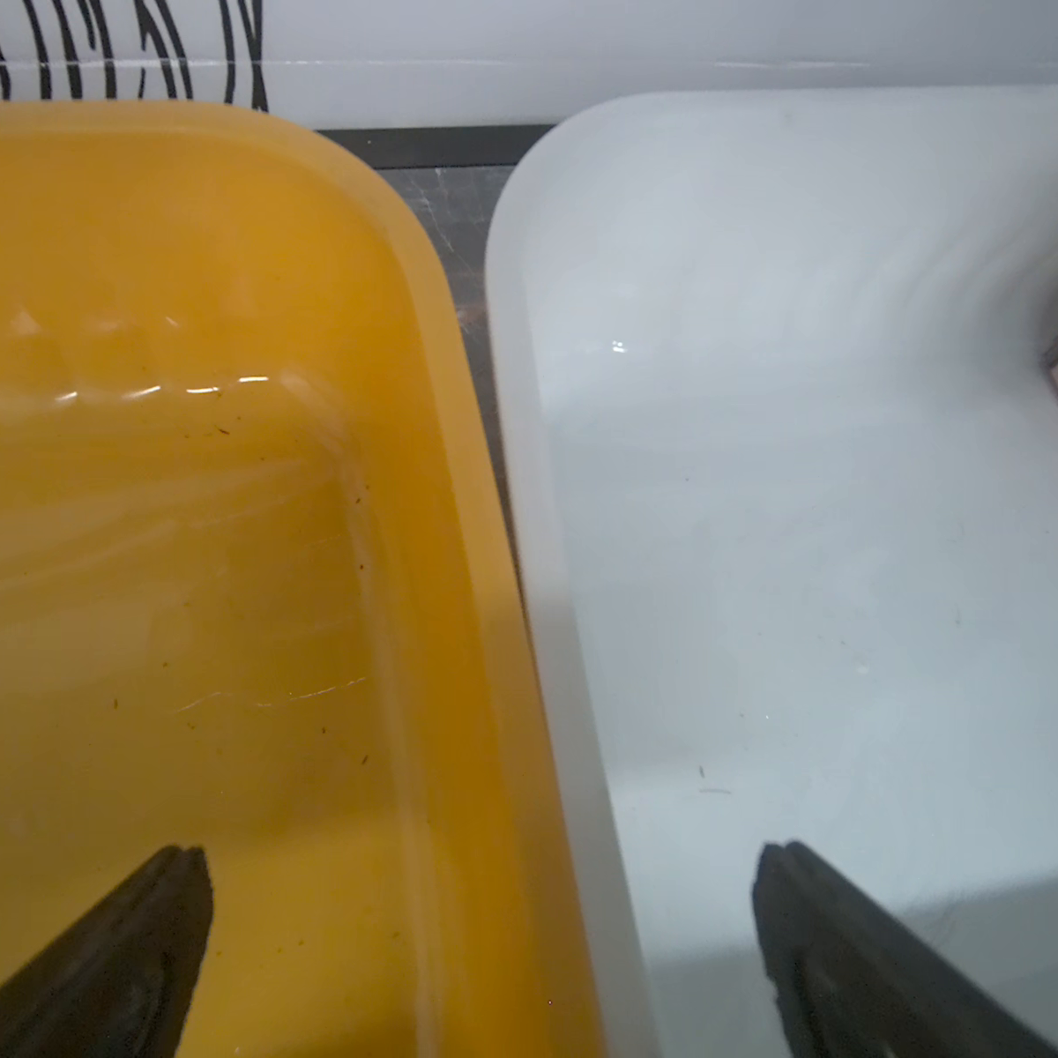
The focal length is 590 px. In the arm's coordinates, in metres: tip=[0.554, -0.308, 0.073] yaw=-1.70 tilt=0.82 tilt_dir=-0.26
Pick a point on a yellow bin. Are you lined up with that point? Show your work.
Yellow bin: pixel (75, 570)
Spot straight below the gripper: (477, 869)
Error right in the picture ≈ -0.099 m
Error up in the picture ≈ 0.061 m
Picture right, in the arm's axes = (cos(yaw), sin(yaw)) = (cos(-1.70), sin(-1.70)) = (-0.129, -0.992)
Picture up, in the arm's axes = (-sin(yaw), cos(yaw)) = (0.992, -0.129)
Move = error right × picture right + error up × picture up = -0.099 × (-0.129, -0.992) + 0.061 × (0.992, -0.129) = (0.073, 0.090) m
New position = tip + move = (0.554, -0.308) + (0.073, 0.090) = (0.627, -0.218) m
Distance to move = √(0.073² + 0.090²) = 0.116 m
Lined up (within 0.02 m)? 0.116 ≥ 0.02, so no
